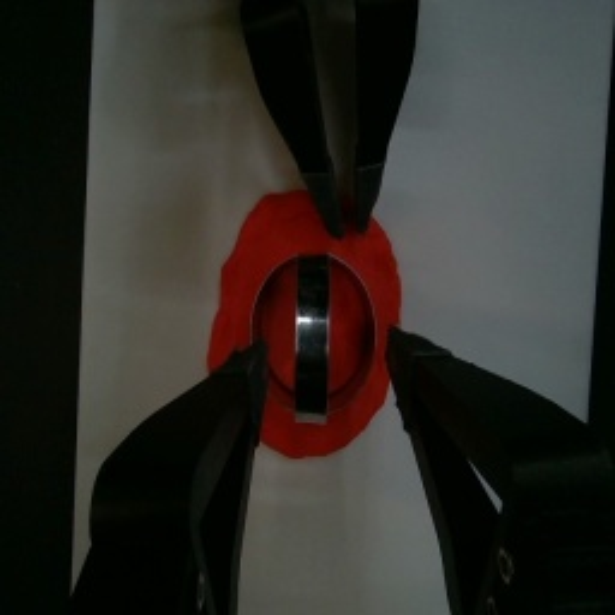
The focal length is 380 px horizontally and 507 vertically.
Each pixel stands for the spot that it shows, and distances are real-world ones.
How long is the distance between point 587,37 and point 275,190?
18.1 centimetres

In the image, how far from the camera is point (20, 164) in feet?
0.645

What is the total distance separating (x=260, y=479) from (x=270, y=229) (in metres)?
0.098

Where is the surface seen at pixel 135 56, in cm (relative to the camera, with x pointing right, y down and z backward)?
(-9.2, -9.9, -19.8)

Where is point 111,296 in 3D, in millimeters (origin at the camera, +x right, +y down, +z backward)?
(-103, -3, -196)

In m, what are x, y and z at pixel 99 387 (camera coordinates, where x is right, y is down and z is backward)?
(-0.109, 0.032, -0.195)

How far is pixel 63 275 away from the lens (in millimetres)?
196

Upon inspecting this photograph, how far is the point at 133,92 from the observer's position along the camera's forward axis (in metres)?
0.198

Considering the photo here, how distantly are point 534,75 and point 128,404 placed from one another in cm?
25.3

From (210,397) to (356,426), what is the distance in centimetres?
10.9

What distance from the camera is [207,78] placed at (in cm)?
19.9

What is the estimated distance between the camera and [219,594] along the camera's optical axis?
0.320 ft

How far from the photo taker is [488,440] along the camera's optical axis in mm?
79

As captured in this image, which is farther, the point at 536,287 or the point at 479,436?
the point at 536,287

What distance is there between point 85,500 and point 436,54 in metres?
0.256

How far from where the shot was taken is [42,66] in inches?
7.79

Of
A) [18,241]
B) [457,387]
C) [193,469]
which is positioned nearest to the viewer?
[193,469]

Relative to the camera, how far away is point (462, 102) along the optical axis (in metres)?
0.201

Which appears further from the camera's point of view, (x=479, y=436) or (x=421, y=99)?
(x=421, y=99)

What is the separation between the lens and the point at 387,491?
0.650ft

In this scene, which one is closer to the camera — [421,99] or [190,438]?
[190,438]

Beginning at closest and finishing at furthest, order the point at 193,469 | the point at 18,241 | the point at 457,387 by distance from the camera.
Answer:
the point at 193,469
the point at 457,387
the point at 18,241

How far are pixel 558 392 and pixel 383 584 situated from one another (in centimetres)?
12.1
